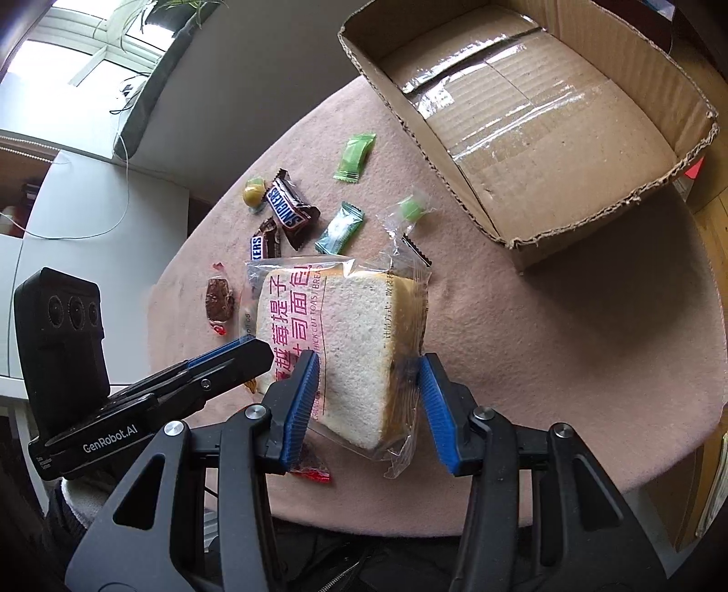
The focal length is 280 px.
From the look of it, pixel x=249, y=162 is 30.9 in from the camera.
Relative to the camera, pixel x=496, y=293 sits at a depth of 6.0 in.
Of the two, pixel x=574, y=411 and pixel x=347, y=206, the farther is pixel x=347, y=206.
Of the two, pixel x=429, y=93 and pixel x=375, y=115, the farther is pixel x=375, y=115.
Going straight from pixel x=347, y=206 to pixel x=574, y=411 covers 8.4 in.
The distance separating pixel x=169, y=139 and pixel x=496, y=293 is roughly 34.2 in.
